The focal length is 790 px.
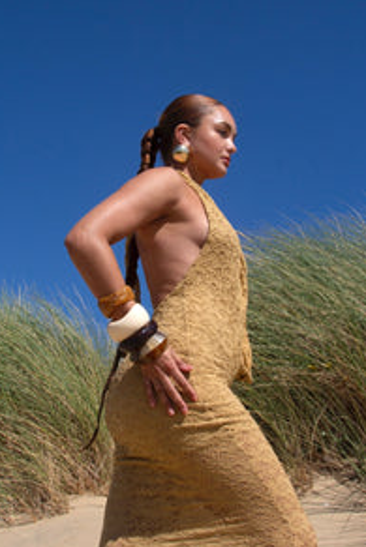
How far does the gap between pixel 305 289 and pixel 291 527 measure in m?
4.01

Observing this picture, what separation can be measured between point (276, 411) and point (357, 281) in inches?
48.0

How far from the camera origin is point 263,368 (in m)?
5.44

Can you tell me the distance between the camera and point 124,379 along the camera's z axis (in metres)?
2.12

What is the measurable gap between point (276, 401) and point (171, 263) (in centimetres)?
335

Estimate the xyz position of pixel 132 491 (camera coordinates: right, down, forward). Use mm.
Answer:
(-142, 615, 2201)

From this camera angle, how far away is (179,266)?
87.3 inches

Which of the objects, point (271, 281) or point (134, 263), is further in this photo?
point (271, 281)

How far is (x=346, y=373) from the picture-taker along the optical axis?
16.7 feet

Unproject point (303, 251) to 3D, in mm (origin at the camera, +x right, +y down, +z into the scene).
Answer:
(988, -171, 6568)

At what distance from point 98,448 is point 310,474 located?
4.54 ft

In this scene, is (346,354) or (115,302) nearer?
(115,302)

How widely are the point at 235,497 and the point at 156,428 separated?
0.91 feet

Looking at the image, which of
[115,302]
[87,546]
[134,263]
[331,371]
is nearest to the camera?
[115,302]

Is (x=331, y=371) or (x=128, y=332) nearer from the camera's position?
(x=128, y=332)

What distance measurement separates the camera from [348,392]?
5.11 metres

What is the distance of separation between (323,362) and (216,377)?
126 inches

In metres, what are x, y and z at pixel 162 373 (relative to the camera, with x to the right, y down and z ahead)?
(-0.05, 0.26, 2.00)

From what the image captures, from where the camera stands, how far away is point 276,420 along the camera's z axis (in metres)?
5.27

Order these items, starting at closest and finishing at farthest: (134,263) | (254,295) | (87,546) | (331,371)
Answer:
(134,263), (87,546), (331,371), (254,295)

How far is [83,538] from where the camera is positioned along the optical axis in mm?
4035

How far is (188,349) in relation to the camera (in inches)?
83.3

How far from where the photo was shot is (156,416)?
2051 millimetres
